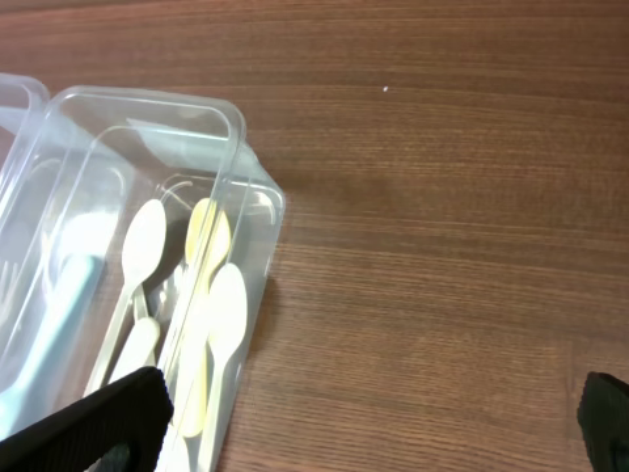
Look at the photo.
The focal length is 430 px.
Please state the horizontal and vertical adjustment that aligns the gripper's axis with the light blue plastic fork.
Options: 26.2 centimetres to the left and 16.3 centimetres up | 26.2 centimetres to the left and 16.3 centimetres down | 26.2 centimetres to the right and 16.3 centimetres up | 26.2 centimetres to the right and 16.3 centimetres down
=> 26.2 centimetres to the left and 16.3 centimetres down
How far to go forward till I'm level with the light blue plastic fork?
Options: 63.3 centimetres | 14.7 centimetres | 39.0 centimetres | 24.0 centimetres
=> 14.7 centimetres
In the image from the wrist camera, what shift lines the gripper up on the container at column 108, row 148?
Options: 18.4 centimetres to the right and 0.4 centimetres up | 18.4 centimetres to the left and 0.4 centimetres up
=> 18.4 centimetres to the left and 0.4 centimetres up
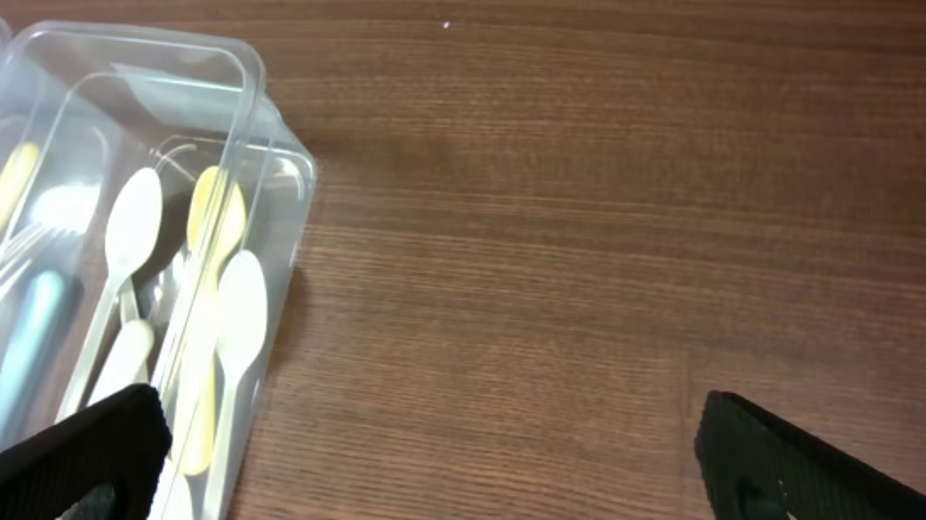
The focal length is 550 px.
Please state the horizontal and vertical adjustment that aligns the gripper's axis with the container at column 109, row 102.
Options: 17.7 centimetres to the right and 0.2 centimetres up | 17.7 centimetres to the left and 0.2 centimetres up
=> 17.7 centimetres to the left and 0.2 centimetres up
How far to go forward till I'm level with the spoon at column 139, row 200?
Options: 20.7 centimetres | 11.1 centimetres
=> 20.7 centimetres
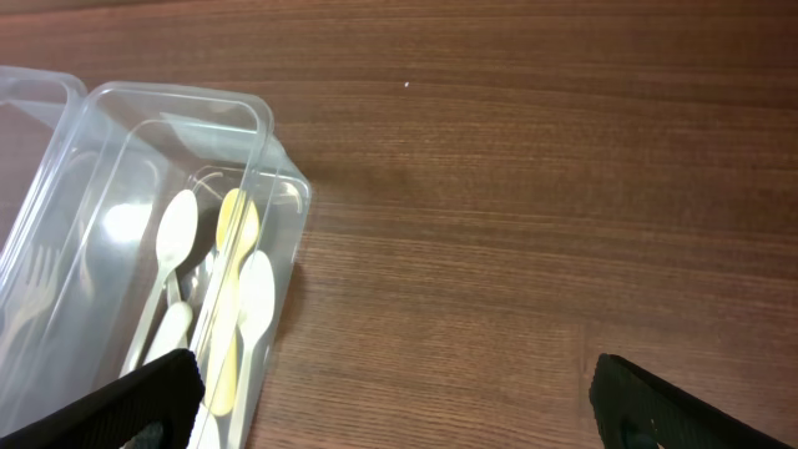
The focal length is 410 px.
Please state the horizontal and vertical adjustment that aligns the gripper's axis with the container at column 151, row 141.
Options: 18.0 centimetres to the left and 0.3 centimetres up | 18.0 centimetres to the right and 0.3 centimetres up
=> 18.0 centimetres to the left and 0.3 centimetres up
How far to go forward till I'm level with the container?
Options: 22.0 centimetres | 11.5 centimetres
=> 22.0 centimetres
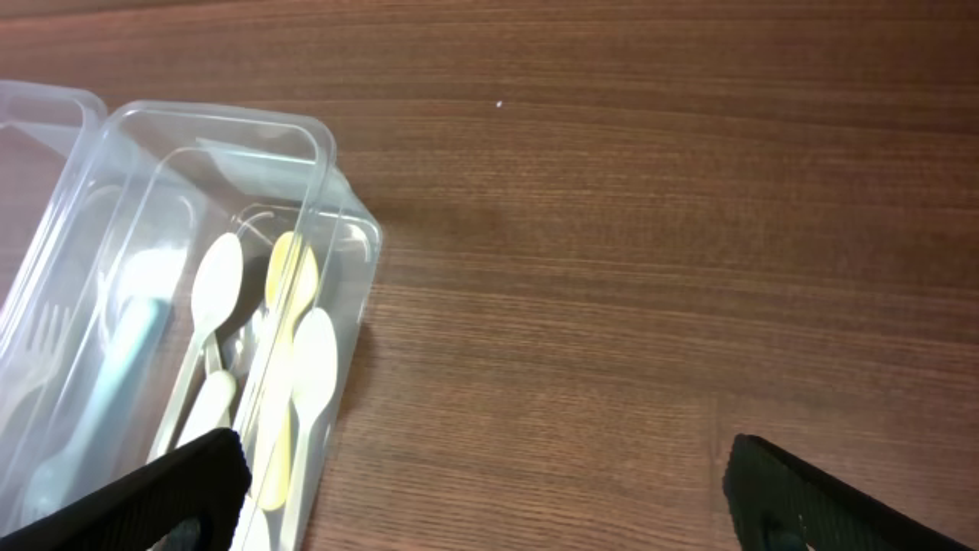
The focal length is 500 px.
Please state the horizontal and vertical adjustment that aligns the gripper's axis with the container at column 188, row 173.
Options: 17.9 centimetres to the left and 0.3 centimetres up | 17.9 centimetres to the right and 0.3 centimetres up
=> 17.9 centimetres to the left and 0.3 centimetres up
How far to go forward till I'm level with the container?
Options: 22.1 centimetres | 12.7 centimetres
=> 22.1 centimetres
